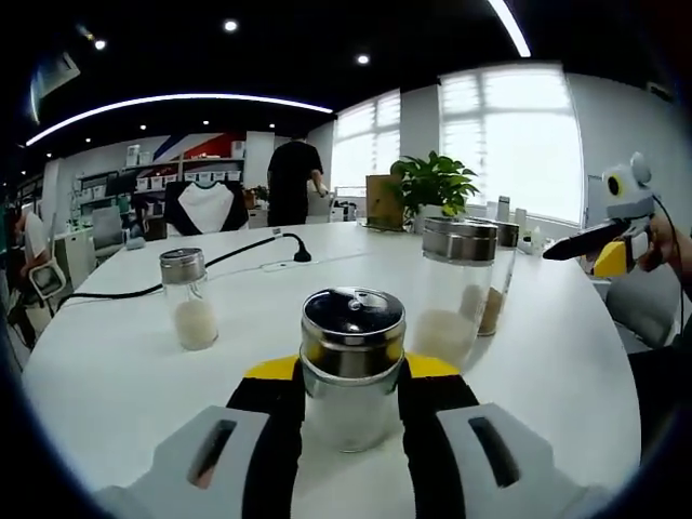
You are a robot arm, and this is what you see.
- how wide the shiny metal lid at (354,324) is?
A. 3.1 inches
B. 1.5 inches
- B. 1.5 inches
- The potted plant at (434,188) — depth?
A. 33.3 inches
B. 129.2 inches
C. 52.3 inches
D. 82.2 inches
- A. 33.3 inches
